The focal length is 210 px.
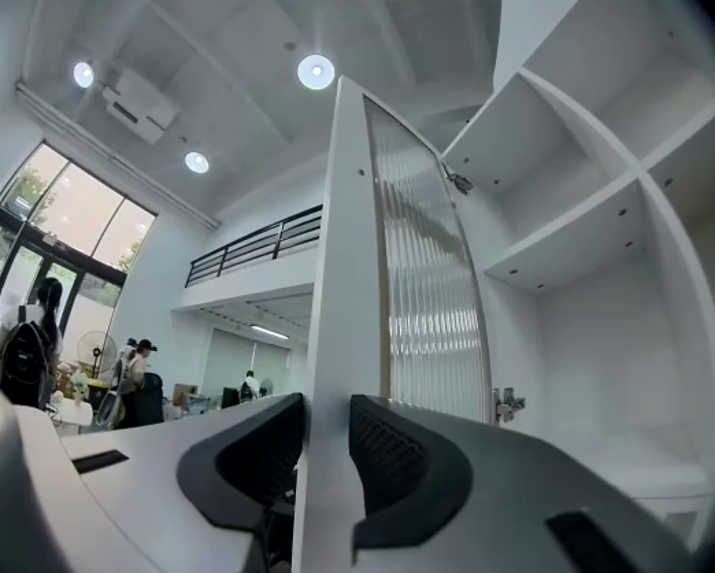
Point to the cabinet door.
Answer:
[423,294]

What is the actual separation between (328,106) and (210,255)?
392.2 cm

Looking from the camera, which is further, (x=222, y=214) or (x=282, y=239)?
(x=222, y=214)

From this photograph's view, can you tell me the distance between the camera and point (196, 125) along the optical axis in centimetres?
291.2

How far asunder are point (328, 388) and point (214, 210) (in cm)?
620.5

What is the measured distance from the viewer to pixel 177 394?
3228 millimetres

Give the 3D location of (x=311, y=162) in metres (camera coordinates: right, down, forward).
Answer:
(-0.829, -2.400, 3.604)

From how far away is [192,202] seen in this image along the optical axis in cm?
414.7

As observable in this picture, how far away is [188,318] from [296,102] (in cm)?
523.5

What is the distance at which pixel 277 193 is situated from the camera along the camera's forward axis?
378.1 cm

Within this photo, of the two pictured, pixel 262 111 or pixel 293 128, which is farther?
pixel 293 128

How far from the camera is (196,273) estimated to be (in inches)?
153.51

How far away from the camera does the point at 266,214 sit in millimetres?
3628

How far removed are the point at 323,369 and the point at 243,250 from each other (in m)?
3.98

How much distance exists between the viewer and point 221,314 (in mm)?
4409

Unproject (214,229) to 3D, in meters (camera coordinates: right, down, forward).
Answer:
(-3.661, -1.524, 4.534)

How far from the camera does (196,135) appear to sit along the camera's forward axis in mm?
3079

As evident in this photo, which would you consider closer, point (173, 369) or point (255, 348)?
point (173, 369)
